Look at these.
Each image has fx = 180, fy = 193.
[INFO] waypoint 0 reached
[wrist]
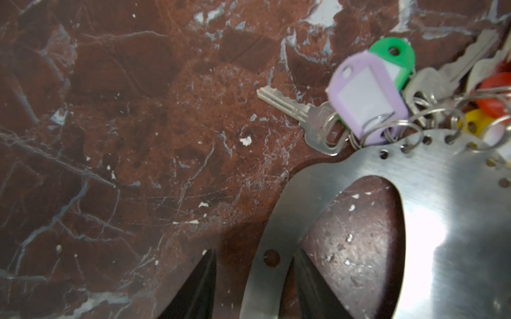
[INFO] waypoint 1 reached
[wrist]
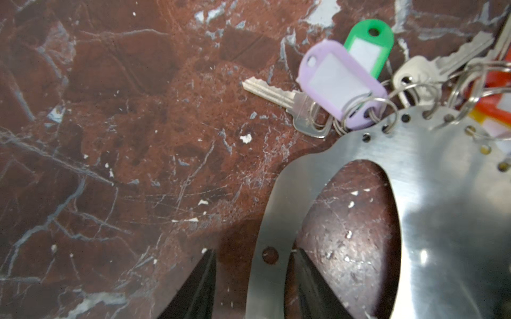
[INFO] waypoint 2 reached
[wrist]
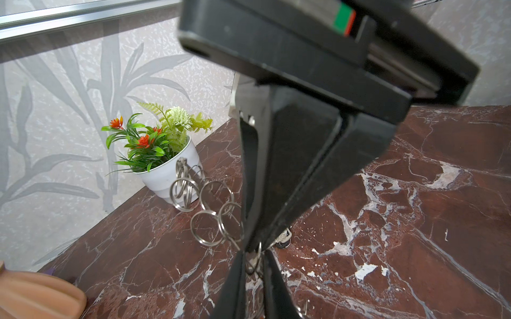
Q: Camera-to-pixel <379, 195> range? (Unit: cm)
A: roughly 27.8 cm
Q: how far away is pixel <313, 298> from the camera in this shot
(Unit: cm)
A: roughly 20.7 cm
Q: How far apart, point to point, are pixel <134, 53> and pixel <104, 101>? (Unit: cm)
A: roughly 15.2 cm
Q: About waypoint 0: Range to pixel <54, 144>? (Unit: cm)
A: roughly 11.7 cm
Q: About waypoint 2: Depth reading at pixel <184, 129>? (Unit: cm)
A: roughly 40.0 cm
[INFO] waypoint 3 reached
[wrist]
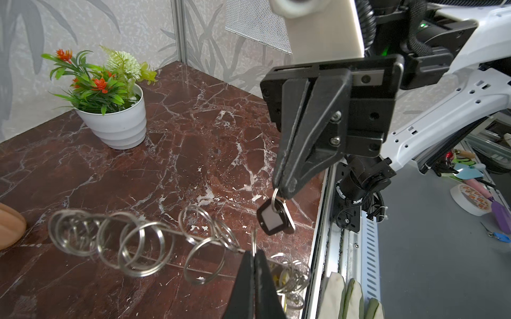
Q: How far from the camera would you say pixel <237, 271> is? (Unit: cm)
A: roughly 33.1 cm
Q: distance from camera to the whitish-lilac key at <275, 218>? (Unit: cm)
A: roughly 12.3 cm
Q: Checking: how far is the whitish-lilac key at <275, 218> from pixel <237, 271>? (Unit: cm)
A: roughly 26.5 cm
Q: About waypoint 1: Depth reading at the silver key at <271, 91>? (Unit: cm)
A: roughly 10.0 cm
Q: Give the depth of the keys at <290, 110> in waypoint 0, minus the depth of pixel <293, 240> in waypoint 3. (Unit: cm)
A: -29.2 cm
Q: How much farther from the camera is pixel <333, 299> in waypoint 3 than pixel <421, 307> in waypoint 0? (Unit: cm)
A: 23.4 cm
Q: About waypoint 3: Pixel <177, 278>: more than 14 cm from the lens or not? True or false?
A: true
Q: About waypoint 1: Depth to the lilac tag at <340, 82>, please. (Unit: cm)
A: roughly 8.2 cm
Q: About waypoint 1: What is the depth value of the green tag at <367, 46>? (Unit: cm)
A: roughly 8.9 cm
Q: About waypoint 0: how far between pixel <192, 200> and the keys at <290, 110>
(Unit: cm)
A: roughly 7.4 cm
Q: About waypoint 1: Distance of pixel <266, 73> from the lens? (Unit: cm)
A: roughly 10.1 cm
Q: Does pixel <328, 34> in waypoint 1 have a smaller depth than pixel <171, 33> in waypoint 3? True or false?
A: true
